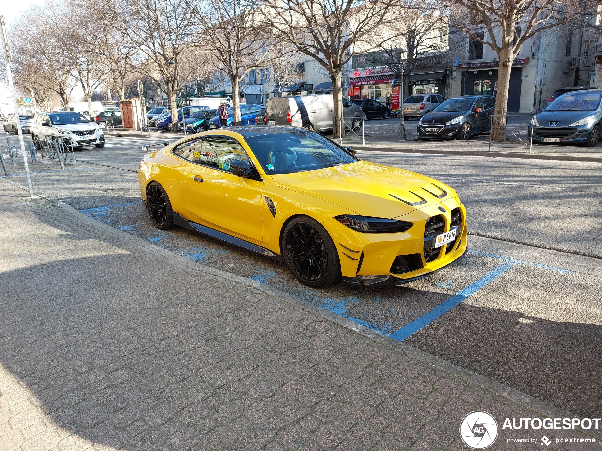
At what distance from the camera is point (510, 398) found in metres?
2.71

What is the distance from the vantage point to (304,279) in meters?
4.50

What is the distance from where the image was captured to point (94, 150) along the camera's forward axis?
21.0 m

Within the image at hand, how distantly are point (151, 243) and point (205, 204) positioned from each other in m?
0.99

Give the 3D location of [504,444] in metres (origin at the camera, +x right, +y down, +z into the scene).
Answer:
(1.08, 1.16, 2.43)

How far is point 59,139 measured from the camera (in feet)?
50.9

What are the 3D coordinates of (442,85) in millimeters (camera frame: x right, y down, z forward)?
(12929, -12810, 41875)

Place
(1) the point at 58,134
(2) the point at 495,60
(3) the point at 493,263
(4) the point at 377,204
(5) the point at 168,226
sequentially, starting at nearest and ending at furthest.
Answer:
(4) the point at 377,204, (3) the point at 493,263, (5) the point at 168,226, (1) the point at 58,134, (2) the point at 495,60

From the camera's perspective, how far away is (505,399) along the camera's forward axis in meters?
2.71

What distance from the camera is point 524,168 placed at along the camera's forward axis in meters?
11.3

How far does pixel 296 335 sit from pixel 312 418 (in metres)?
0.93

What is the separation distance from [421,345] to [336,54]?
18.7 metres

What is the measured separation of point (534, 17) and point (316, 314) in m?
15.7

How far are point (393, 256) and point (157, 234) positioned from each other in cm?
391

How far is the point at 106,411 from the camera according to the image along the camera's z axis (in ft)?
9.05

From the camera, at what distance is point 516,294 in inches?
167

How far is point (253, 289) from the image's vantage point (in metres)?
4.35

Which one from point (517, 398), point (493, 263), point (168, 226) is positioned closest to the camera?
point (517, 398)

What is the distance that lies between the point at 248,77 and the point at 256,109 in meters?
37.4

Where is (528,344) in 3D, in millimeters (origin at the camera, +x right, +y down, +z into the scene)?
(1689, 883, 3396)

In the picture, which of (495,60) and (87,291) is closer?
(87,291)

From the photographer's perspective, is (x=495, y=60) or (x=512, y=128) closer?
(x=512, y=128)

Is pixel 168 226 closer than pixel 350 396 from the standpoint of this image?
No
